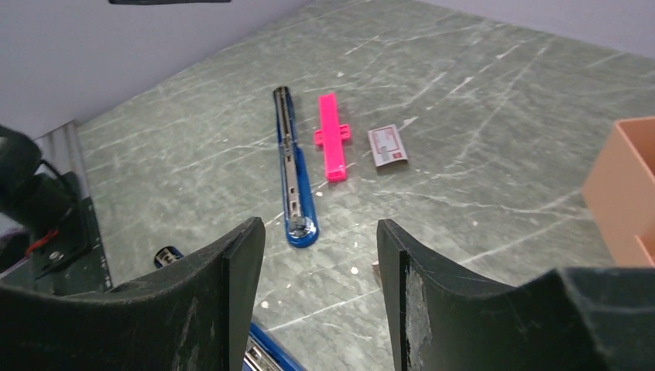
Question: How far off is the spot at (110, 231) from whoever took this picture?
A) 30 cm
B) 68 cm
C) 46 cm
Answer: C

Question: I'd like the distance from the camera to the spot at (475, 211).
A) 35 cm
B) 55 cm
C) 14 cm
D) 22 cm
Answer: A

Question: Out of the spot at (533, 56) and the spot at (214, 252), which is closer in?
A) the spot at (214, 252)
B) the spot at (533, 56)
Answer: A

